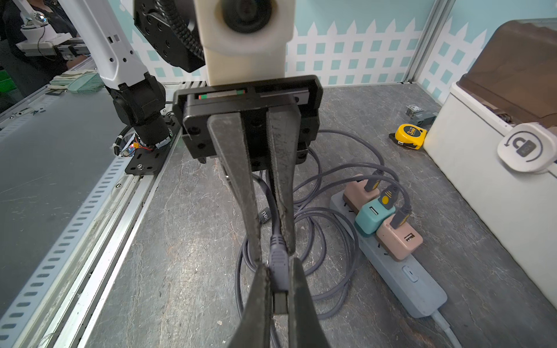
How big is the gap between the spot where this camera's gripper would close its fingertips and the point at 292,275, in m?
0.019

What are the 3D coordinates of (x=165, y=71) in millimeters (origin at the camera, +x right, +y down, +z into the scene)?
(-369, -308, 660)

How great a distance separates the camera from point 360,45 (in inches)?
24.68

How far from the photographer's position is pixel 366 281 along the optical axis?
10.54 inches

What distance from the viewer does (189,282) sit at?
0.275m

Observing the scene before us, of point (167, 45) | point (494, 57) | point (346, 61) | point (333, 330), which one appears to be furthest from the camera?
point (346, 61)

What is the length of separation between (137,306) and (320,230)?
0.896 feet

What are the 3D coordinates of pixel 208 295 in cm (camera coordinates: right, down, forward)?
(-8.9, 16.0, 26.4)

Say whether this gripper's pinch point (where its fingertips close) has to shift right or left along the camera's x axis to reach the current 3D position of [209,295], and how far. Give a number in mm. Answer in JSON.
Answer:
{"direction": "left", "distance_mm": 89}

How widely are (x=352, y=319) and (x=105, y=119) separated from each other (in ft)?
2.363

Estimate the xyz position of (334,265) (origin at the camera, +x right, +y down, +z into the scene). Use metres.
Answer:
(0.087, 0.131, 0.283)

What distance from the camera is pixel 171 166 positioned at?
42.6 cm

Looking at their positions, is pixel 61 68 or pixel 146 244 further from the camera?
pixel 61 68

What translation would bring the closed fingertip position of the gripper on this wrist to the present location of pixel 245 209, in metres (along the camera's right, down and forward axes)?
(-0.016, -0.030, 0.010)

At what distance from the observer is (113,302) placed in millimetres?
262

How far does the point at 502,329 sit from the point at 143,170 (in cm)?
59.5

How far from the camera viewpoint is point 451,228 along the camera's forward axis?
0.311 metres

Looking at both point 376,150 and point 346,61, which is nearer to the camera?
point 376,150

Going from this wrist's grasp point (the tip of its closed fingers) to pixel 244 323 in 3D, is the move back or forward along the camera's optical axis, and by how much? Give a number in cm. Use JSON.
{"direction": "back", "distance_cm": 3.3}

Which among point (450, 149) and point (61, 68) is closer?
point (450, 149)

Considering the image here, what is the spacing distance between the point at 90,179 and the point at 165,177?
0.159 meters

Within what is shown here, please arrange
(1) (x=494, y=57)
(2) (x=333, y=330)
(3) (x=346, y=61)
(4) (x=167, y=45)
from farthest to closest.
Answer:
(3) (x=346, y=61), (1) (x=494, y=57), (2) (x=333, y=330), (4) (x=167, y=45)

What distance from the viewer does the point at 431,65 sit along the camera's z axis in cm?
61.3

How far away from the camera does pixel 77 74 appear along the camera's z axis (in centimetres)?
76.0

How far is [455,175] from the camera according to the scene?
0.350m

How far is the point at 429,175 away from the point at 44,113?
3.393ft

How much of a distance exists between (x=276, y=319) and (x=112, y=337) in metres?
0.201
